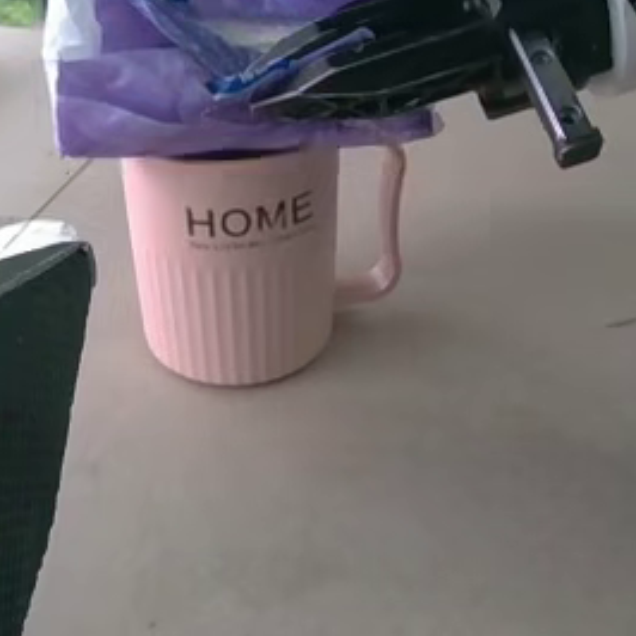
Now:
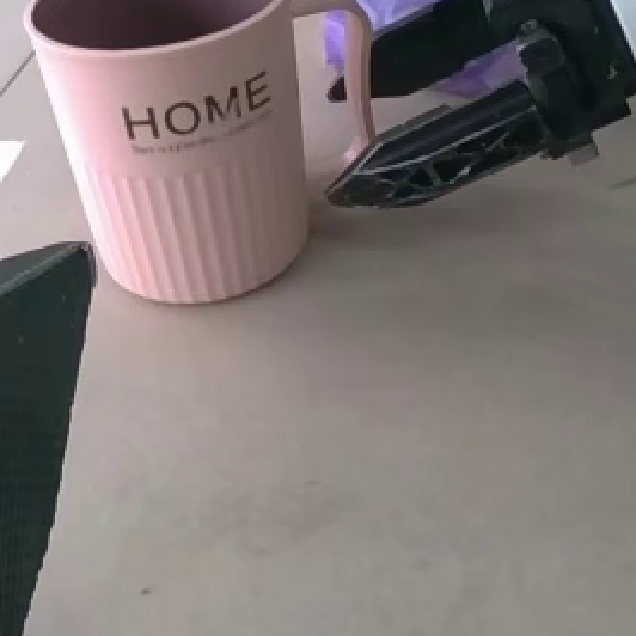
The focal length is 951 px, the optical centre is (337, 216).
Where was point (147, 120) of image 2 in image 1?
[206, 221]
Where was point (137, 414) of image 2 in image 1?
[163, 474]
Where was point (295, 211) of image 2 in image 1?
[321, 314]
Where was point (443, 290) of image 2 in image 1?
[443, 398]
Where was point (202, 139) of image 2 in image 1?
[250, 243]
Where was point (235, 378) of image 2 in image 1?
[252, 453]
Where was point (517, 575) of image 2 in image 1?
out of view
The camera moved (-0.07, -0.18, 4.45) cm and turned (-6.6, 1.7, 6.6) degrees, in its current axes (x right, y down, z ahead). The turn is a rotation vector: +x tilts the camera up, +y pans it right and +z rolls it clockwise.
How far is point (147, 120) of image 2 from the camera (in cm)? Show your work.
Same point in image 1: (206, 221)
Lens distortion: small
With the camera's turn undone = (206, 221) rotated by (6.6, -1.7, -6.6) degrees = (172, 128)
Disparity in x = 172 − 147 = 25 px
Pixels from centre = 172 − 337 = -165 px
Depth = (focal length × move right − pixels from centre × move ahead) / disparity = (951 × (-0.07) − (-165) × 4.45) / 25 = (-66.57 − (-734.25)) / 25 = 667.68 / 25 = 26.7 cm
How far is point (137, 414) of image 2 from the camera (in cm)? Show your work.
Same point in image 1: (163, 474)
Lens distortion: small
With the camera's turn undone = (163, 474) rotated by (6.6, -1.7, -6.6) degrees = (163, 380)
Disparity in y = 380 − 414 = -34 px
Pixels from centre = 380 − 216 = 164 px
Depth = (focal length × move down − pixels from centre × move ahead) / disparity = (951 × (-0.18) − 164 × 4.45) / (-34) = (-171.18 − 729.8) / (-34) = -900.98 / (-34) = 26.5 cm
